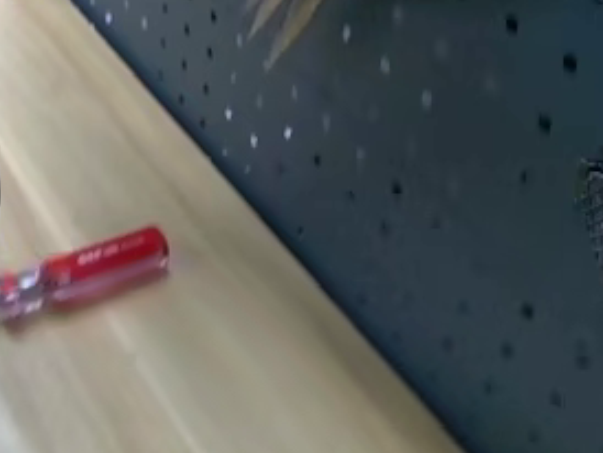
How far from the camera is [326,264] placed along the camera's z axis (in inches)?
16.95

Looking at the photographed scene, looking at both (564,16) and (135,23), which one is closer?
(564,16)

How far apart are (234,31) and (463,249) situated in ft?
0.505

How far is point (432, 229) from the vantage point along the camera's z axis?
0.359 meters

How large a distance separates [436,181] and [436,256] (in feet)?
0.117

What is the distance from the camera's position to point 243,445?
36.2cm

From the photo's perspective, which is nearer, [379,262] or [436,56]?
[436,56]

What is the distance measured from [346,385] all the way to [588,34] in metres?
0.192

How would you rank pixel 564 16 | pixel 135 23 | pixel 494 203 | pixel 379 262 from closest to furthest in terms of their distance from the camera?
pixel 564 16 < pixel 494 203 < pixel 379 262 < pixel 135 23

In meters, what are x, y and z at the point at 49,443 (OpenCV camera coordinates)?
(-0.099, 0.085, 0.346)

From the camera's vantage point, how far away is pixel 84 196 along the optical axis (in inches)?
17.29

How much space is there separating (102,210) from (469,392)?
0.631ft

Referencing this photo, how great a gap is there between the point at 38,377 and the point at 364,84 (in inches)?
7.14

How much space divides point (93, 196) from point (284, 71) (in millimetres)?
122

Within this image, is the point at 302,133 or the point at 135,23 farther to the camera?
the point at 135,23

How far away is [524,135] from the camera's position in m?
0.295

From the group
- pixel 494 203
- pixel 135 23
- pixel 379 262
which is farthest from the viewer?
pixel 135 23

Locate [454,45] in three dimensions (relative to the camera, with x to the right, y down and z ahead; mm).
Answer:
(52, -63, 301)

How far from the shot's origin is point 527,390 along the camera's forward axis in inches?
14.02

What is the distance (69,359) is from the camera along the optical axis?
1.226 feet

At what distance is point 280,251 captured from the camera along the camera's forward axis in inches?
17.21

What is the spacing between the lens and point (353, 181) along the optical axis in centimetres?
38.8

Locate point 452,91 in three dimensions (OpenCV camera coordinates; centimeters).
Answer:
(5.3, -4.8, 31.3)
